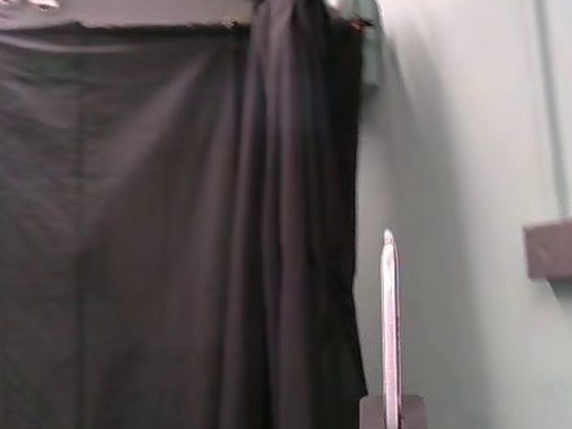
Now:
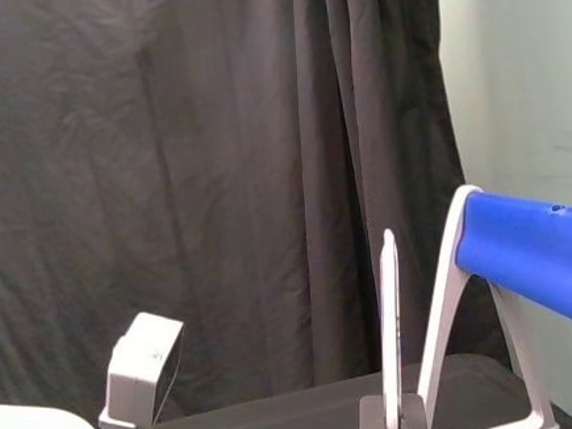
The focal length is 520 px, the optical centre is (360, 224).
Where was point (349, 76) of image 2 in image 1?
[276, 310]
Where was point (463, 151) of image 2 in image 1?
[370, 365]
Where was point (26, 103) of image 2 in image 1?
out of view
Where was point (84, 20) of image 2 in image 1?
[32, 220]
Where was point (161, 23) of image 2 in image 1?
[107, 232]
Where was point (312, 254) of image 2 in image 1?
out of view
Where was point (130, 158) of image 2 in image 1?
[47, 354]
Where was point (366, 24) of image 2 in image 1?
[295, 270]
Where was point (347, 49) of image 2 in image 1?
[277, 286]
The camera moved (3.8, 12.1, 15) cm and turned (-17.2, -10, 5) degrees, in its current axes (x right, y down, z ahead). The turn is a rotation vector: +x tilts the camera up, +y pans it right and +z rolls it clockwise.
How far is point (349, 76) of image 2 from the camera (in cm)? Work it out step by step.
Match in image 1: (276, 310)
Lens distortion: small
With the camera's turn undone = (276, 310) rotated by (17.2, 10, -5) degrees = (369, 155)
Disparity in y = 155 − 76 = 79 px
Pixels from centre = 155 − 224 = -69 px
Depth = (focal length × move down − pixels from centre × move ahead) / disparity = (520 × 12.1 − (-69) × 15) / 79 = (6292 − (-1035)) / 79 = 7327 / 79 = 92.7 cm
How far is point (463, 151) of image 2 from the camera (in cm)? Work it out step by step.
Match in image 1: (370, 365)
Lens distortion: small
With the camera's turn undone = (370, 365) rotated by (17.2, 10, -5) degrees = (466, 201)
Disparity in y = 201 − 151 = 50 px
Pixels from centre = 201 − 224 = -23 px
Depth = (focal length × move down − pixels from centre × move ahead) / disparity = (520 × 12.1 − (-23) × 15) / 50 = (6292 − (-345)) / 50 = 6637 / 50 = 132.7 cm
